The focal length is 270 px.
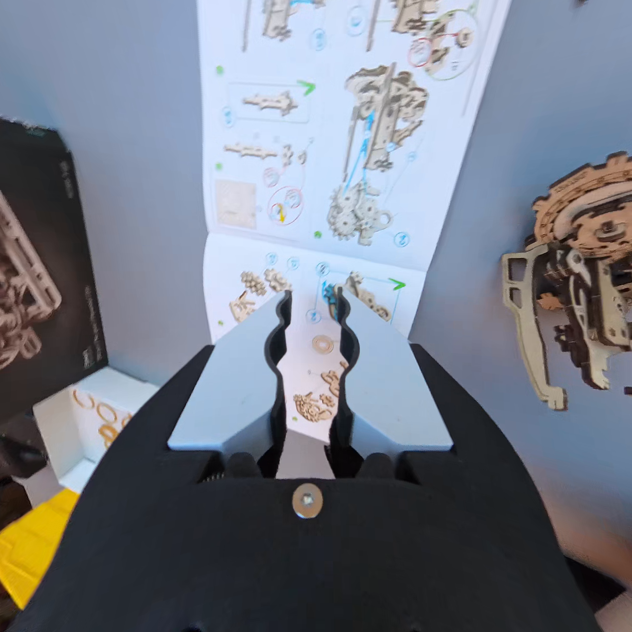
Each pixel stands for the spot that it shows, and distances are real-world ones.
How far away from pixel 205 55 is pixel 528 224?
7.37 inches

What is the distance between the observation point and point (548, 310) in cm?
14.0

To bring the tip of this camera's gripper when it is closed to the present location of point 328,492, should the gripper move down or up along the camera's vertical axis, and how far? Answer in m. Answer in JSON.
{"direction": "down", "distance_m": 0.048}

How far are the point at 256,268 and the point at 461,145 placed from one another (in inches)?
5.09

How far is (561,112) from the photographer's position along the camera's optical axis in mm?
112

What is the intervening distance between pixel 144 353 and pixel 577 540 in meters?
0.37

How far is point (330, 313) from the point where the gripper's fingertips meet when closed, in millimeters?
25

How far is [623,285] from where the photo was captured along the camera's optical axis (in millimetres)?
112

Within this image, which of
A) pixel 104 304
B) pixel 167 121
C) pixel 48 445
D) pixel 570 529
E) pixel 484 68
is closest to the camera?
pixel 484 68

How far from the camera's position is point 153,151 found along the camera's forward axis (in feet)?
0.55

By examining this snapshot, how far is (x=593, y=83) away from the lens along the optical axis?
0.11 metres

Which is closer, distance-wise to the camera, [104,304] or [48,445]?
[104,304]

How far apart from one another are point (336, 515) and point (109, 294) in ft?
0.86

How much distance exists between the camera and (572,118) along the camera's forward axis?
112 millimetres

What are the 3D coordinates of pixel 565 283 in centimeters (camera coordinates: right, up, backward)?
(10.4, 1.3, -11.1)

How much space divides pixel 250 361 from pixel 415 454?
5.4 cm

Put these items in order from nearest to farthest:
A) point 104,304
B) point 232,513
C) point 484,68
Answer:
point 232,513 < point 484,68 < point 104,304

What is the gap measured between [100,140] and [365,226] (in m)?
0.18

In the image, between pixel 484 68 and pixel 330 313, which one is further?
pixel 330 313

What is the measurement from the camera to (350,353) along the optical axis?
106 millimetres

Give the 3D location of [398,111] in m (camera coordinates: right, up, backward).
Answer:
(0.040, 0.098, -0.127)

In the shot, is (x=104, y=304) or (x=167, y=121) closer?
(x=167, y=121)

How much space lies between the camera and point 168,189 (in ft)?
0.58

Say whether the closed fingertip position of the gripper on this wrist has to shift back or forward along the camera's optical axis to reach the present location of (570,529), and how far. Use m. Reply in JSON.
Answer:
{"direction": "forward", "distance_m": 0.031}

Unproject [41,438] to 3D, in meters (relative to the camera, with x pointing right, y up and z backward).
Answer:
(-0.335, -0.150, -0.323)

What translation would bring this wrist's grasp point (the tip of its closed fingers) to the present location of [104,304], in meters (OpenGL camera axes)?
(-0.187, -0.005, -0.083)

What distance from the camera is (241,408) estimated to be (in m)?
0.07
